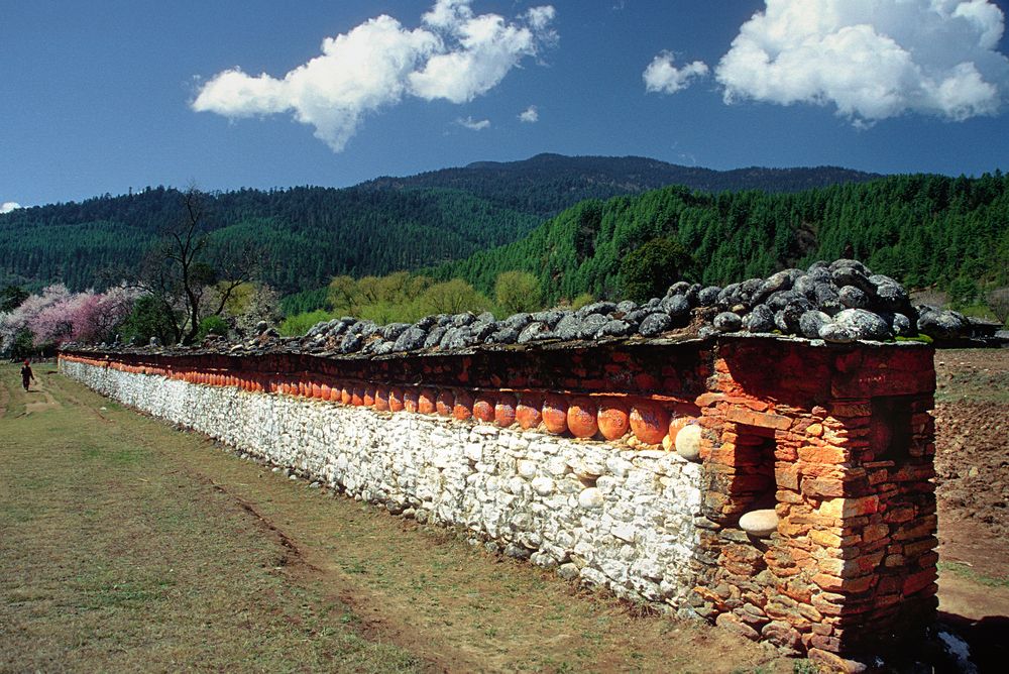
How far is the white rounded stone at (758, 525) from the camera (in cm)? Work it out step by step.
Edge pixels: (738, 523), (778, 523)
Physical size ≈ 27.5 cm
Size in the image = 778 - 738 = 40 px
Focal length ≈ 660 px
Depth = focal length * physical size / size in the image = 660 * 27.5 / 40 = 453.8 cm
